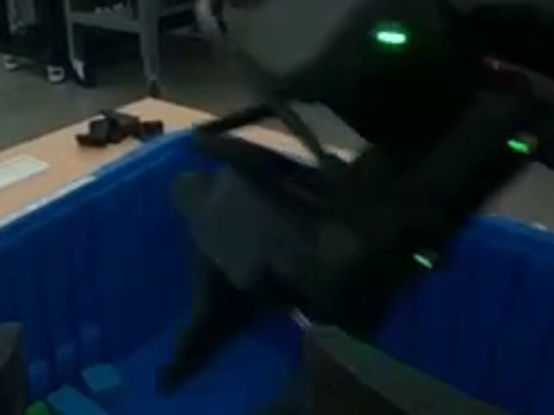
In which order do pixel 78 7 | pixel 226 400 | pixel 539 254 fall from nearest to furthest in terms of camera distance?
pixel 539 254, pixel 226 400, pixel 78 7

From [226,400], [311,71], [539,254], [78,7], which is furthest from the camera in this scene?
[78,7]

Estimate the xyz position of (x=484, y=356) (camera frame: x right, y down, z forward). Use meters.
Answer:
(0.149, 0.111, 0.591)

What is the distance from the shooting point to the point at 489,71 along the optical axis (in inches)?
11.87

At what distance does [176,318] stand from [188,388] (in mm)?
87

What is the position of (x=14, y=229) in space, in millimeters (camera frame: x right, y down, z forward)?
(-198, 16, 535)

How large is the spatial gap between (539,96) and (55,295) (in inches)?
15.97

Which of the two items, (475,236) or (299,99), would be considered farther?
(475,236)

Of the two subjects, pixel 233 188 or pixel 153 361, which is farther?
pixel 153 361

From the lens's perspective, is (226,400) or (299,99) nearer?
(299,99)

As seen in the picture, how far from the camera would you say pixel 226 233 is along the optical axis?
0.293m

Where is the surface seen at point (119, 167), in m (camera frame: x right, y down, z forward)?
(-0.136, -0.035, 0.630)

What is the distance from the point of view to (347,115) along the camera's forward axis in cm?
27.6

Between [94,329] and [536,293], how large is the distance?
34.8cm

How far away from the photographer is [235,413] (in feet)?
2.137

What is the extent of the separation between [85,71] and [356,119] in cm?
382.5

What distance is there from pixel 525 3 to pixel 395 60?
0.074 m

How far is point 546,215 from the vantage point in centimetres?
266.5

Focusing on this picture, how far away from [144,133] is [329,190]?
1100 millimetres

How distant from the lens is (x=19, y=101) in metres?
3.659

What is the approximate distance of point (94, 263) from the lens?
620mm

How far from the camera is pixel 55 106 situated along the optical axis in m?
3.584

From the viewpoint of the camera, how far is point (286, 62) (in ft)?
0.910
